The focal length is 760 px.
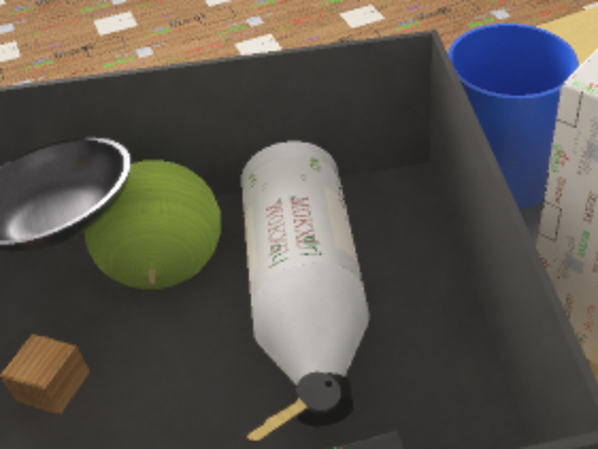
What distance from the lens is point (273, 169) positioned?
1.622 feet

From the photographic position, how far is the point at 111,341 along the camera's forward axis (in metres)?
0.499

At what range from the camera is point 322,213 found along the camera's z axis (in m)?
0.466

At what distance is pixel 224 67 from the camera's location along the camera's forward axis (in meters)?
0.496

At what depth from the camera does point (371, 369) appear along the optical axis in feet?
1.510

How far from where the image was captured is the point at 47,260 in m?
0.552

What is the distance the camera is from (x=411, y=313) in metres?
0.483

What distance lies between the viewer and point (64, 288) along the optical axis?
53.3 centimetres
